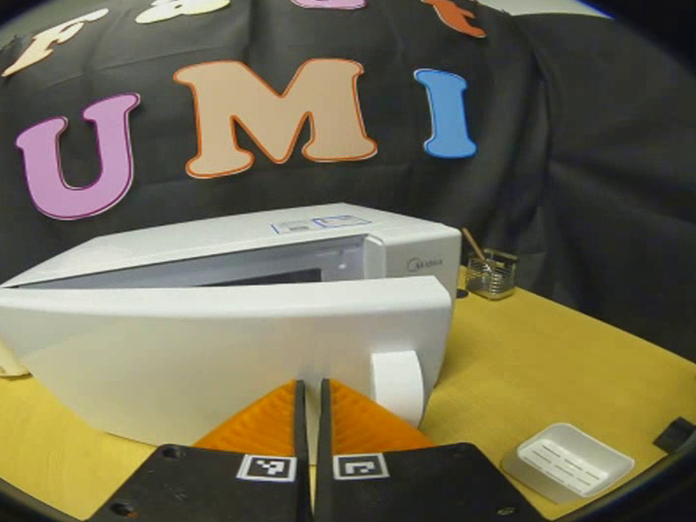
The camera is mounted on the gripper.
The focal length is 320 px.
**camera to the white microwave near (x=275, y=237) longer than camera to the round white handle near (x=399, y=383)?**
Yes.

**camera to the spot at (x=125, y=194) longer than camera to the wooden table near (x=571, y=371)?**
Yes.

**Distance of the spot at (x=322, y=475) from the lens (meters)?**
0.065 meters or so.

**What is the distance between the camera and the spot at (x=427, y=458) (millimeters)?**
The spot at (x=427, y=458) sits about 71 millimeters away.

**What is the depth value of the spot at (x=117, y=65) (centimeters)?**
Around 35.5 centimeters.

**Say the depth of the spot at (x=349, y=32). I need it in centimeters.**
48.5 centimeters.

